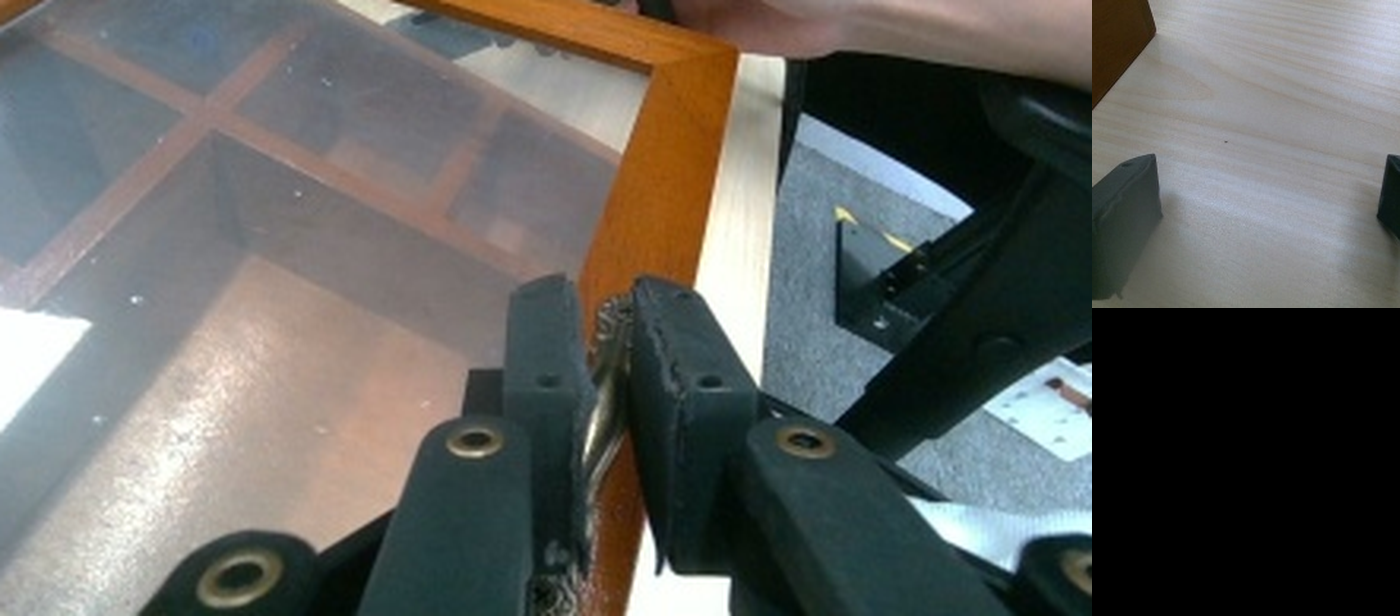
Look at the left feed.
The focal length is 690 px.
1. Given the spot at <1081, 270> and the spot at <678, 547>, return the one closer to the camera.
spot at <678, 547>
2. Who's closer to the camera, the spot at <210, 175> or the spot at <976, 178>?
spot at <210, 175>
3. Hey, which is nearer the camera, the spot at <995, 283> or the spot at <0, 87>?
spot at <0, 87>
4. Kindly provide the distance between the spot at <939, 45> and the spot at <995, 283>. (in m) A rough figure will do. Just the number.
0.17
